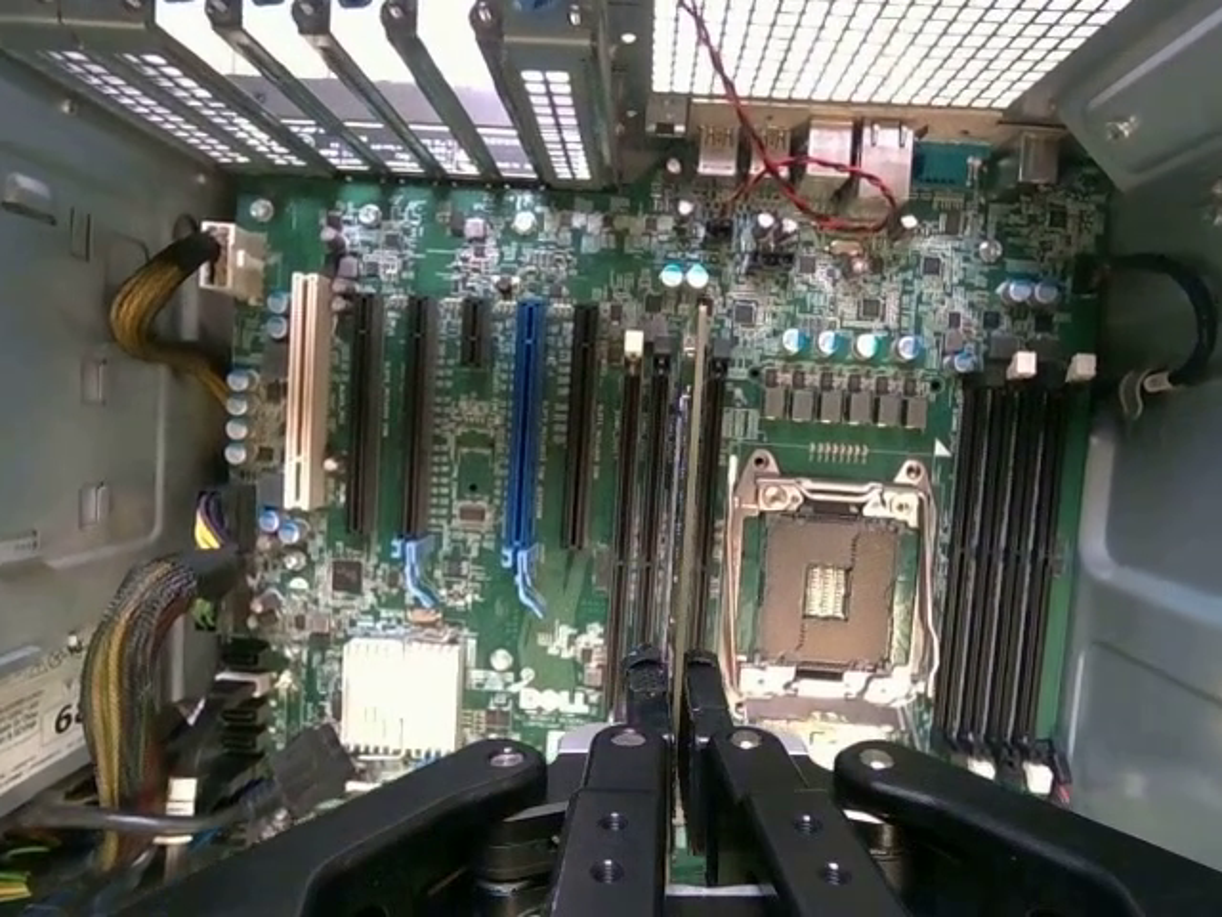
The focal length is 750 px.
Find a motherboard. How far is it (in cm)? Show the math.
Pixel: (548, 430)
Opposite edges: (231, 468), (1082, 455)
Apparent span = √((1082 − 231)² + (468 − 455)²) = 851 px
Real span ≈ 32.4 cm
Depth = focal length × real span / apparent span = 750 × 32.4 / 851 = 28.6 cm
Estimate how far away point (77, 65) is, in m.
0.196
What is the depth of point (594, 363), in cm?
27.8
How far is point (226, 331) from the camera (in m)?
0.289
